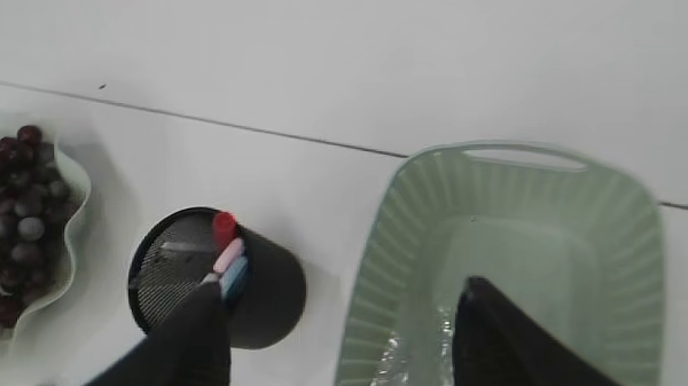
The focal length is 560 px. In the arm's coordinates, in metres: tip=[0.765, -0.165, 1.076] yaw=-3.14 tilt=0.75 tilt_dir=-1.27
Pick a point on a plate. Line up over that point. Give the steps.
Plate: pixel (71, 212)
Spot straight below the gripper: (438, 324)
Error right in the picture: about -0.295 m
Error up in the picture: about 0.095 m
Picture right, in the arm's axes = (cos(yaw), sin(yaw)) = (cos(-3.14), sin(-3.14)) = (-1.000, -0.002)
Picture up, in the arm's axes = (-sin(yaw), cos(yaw)) = (0.002, -1.000)
Move = error right * picture right + error up * picture up = -0.295 * (-1.000, -0.002) + 0.095 * (0.002, -1.000) = (0.295, -0.094) m
Target = tip + move = (0.765, -0.165) + (0.295, -0.094) = (1.060, -0.259) m
Length of the move = sqrt(0.295^2 + (-0.094)^2) = 0.310 m
Already lined up (within 0.02 m)? 0.310 >= 0.02, so no
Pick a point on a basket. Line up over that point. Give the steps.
Basket: pixel (513, 212)
Spot straight below the gripper: (438, 324)
Error right in the picture: about 0.056 m
Error up in the picture: about 0.074 m
Picture right, in the arm's axes = (cos(yaw), sin(yaw)) = (cos(-3.14), sin(-3.14)) = (-1.000, -0.002)
Picture up, in the arm's axes = (-sin(yaw), cos(yaw)) = (0.002, -1.000)
Move = error right * picture right + error up * picture up = 0.056 * (-1.000, -0.002) + 0.074 * (0.002, -1.000) = (-0.056, -0.074) m
Target = tip + move = (0.765, -0.165) + (-0.056, -0.074) = (0.709, -0.239) m
Length of the move = sqrt((-0.056)^2 + (-0.074)^2) = 0.093 m
Already lined up (within 0.02 m)? 0.093 >= 0.02, so no
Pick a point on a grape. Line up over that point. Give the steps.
Grape: pixel (2, 222)
Spot straight below the gripper: (438, 324)
Error right in the picture: about -0.319 m
Error up in the picture: about 0.081 m
Picture right, in the arm's axes = (cos(yaw), sin(yaw)) = (cos(-3.14), sin(-3.14)) = (-1.000, -0.002)
Picture up, in the arm's axes = (-sin(yaw), cos(yaw)) = (0.002, -1.000)
Move = error right * picture right + error up * picture up = -0.319 * (-1.000, -0.002) + 0.081 * (0.002, -1.000) = (0.319, -0.080) m
Target = tip + move = (0.765, -0.165) + (0.319, -0.080) = (1.084, -0.245) m
Length of the move = sqrt(0.319^2 + (-0.080)^2) = 0.329 m
Already lined up (within 0.02 m)? 0.329 >= 0.02, so no
